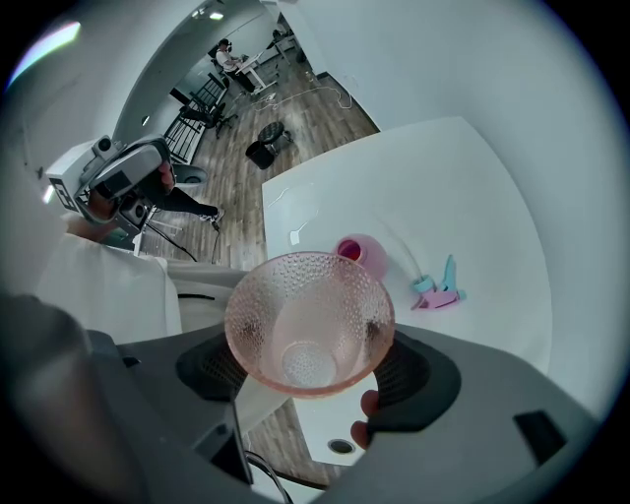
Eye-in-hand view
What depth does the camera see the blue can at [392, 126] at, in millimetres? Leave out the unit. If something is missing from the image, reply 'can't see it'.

can't see it

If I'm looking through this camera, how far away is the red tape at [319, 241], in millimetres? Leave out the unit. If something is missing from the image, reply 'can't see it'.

can't see it

What's the camera's distance to the spot at [411, 233], in millimetres? Leave out the unit.

240

How much farther from the camera is the spot at [222, 143] than the spot at [292, 142], in millimetres? Leave out the unit.

785

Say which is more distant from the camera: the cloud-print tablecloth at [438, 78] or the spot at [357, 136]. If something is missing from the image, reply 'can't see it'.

can't see it

